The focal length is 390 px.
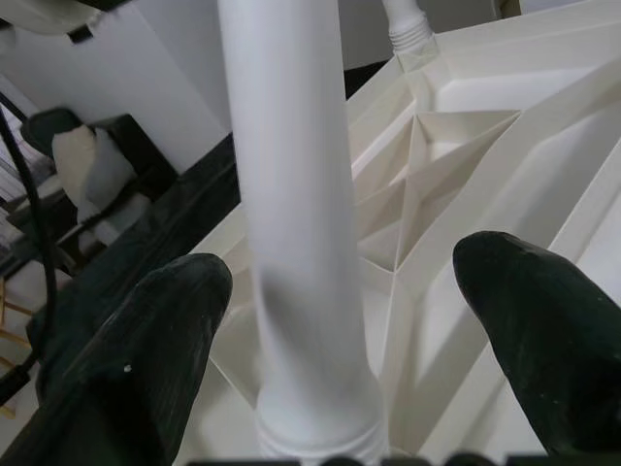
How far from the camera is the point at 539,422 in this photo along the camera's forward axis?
7.3cm

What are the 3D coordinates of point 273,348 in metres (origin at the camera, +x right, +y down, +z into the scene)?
(-0.009, 0.031, 0.100)

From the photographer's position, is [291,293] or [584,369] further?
[291,293]

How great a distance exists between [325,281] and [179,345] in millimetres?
40

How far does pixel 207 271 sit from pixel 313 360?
0.04 meters

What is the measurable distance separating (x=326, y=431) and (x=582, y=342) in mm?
64

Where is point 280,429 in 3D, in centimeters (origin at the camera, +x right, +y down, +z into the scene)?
(-0.8, 5.4, 10.5)

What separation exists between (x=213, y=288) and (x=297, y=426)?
0.04 meters

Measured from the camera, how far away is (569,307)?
0.07 meters

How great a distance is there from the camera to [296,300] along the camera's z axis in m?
0.10

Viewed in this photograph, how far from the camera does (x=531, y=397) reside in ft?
0.24

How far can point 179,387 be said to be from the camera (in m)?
0.07

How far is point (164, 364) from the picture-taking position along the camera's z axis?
0.07 meters

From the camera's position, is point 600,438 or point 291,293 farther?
point 291,293

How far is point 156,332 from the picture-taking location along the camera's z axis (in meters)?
0.07

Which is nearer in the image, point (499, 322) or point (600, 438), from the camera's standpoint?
point (600, 438)

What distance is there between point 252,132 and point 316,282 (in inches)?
1.58

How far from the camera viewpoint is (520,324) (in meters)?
0.07

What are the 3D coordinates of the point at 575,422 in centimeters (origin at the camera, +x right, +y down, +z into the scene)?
(4.3, 3.2, 6.3)

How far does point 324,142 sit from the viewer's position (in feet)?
0.31
